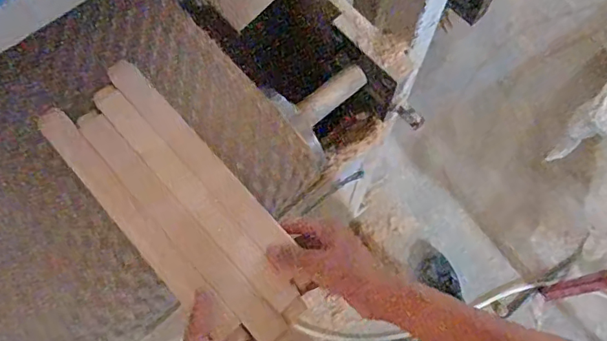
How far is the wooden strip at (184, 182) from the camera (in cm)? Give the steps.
Edge pixels: (104, 87), (286, 308)
Physical size ≈ 30.1 cm
Apparent size = √((286 - 104)² + (308 - 87)²) = 286 px
Focal length ≈ 500 px
Depth = focal length · physical size / apparent size = 500 · 30.1 / 286 = 52.6 cm
